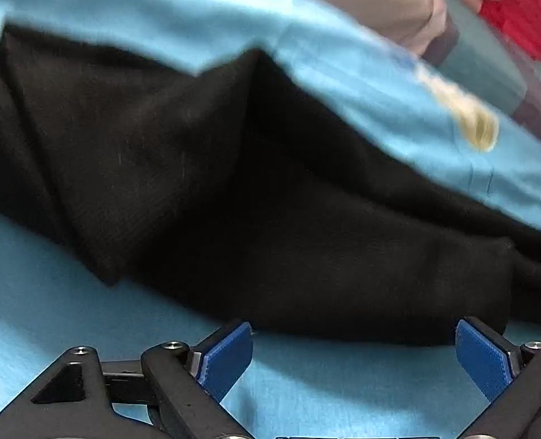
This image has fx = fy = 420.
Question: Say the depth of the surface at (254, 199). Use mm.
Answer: 206 mm or so.

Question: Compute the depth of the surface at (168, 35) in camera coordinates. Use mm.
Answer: The depth is 243 mm.

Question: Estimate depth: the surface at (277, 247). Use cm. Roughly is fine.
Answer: 20 cm or so.

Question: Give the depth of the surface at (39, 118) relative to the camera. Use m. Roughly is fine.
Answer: I'd estimate 0.16 m.

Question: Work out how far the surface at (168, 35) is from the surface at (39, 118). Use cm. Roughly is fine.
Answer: Around 11 cm, point to point.

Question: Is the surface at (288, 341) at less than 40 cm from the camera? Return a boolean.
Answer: true

